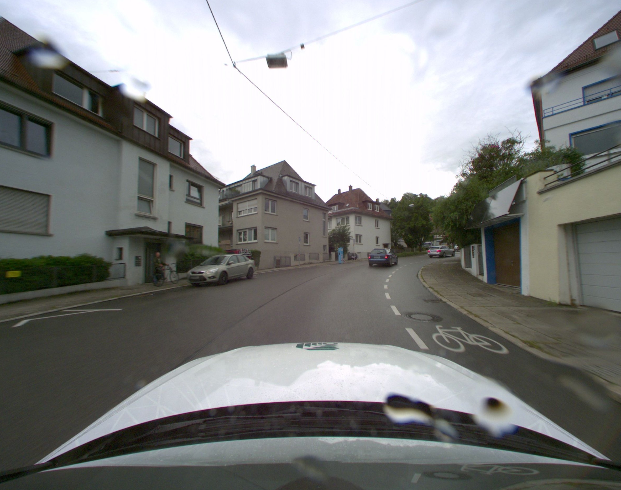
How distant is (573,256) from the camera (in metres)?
6.37

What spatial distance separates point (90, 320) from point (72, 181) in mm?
8639

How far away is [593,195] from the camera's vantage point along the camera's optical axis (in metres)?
5.45

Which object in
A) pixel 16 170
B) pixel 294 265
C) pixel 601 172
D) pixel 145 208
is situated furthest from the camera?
pixel 294 265

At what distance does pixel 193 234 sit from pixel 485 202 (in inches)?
699

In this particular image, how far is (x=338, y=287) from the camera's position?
9.80 meters

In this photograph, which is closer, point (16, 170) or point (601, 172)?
point (601, 172)

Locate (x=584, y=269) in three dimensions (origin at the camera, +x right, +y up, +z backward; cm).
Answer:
(666, -59, -611)

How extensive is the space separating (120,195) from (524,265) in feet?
56.3

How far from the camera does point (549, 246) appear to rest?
6.65 meters

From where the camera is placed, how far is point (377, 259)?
1916 cm

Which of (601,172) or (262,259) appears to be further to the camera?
(262,259)

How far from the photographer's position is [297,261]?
2846 cm

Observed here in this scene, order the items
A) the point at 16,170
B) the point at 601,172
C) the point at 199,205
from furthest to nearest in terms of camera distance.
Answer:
the point at 199,205
the point at 16,170
the point at 601,172

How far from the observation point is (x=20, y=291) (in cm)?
905

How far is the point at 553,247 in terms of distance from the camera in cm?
654

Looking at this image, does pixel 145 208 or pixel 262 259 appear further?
pixel 262 259

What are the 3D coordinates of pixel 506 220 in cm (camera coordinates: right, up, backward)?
(675, 83, -873)

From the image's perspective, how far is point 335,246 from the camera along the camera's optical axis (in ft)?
117

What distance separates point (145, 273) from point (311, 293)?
9.98 m

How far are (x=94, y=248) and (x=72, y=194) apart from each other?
2.45 meters

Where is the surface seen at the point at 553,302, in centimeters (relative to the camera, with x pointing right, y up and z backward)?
(610, -143, -631)

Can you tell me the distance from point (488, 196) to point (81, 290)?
1742 cm
